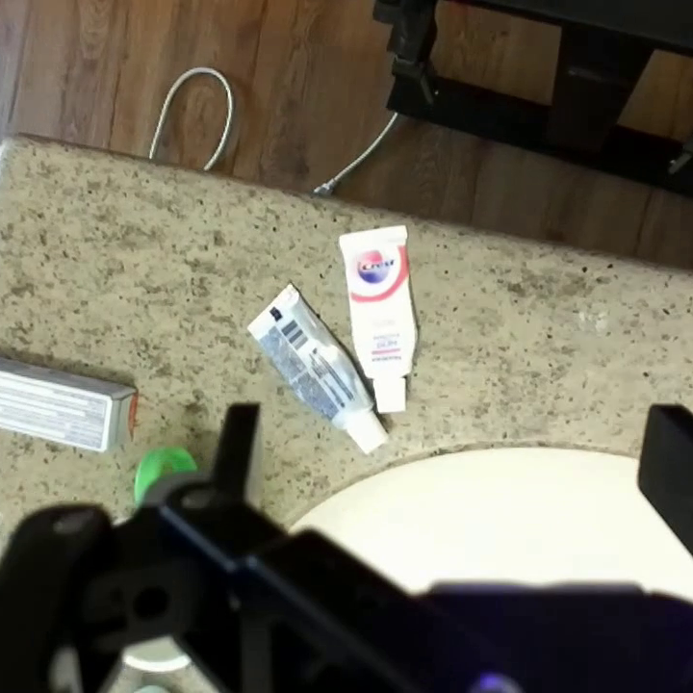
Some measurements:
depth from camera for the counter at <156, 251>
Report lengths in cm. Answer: 42.4
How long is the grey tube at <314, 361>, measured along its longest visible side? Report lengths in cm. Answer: 10.0
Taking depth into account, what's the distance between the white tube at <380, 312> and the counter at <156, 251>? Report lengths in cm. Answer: 14.2
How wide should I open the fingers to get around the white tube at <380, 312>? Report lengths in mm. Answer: 35
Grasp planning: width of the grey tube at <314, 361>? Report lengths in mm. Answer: 38
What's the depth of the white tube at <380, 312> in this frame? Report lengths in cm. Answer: 38.5
